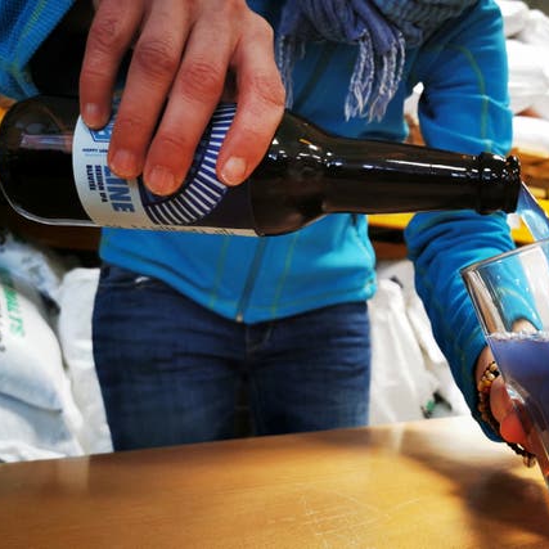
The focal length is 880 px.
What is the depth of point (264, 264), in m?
0.548
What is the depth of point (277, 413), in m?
0.579
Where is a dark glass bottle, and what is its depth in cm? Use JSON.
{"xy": [262, 201], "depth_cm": 39.2}
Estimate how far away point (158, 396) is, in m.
0.541
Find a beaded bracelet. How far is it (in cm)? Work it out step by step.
Location: (487, 413)
Edge pixels: (481, 374), (527, 466)
Size in pixels = sqrt((527 - 481)^2 + (466 - 374)^2) = 103 px
Actual size: about 5.0 cm
Depth = focal length * actual size / size in pixels = 880 * 5.0 / 103 = 42.7 cm
